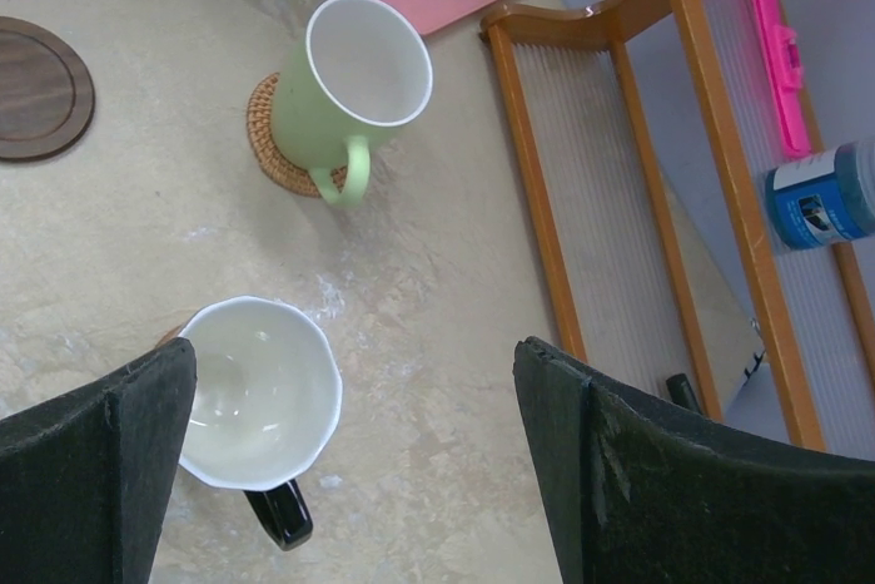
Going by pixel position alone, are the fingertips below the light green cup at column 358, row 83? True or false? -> True.
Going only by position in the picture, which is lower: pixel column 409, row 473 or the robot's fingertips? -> Pixel column 409, row 473 is lower in the picture.
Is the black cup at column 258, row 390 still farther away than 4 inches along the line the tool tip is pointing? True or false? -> False.
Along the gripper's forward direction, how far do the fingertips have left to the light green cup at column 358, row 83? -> Approx. 0.250 meters.
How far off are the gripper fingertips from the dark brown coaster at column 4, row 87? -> The fingertips are 0.299 meters from the dark brown coaster at column 4, row 87.
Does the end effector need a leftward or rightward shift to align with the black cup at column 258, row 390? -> Left for the black cup at column 258, row 390.
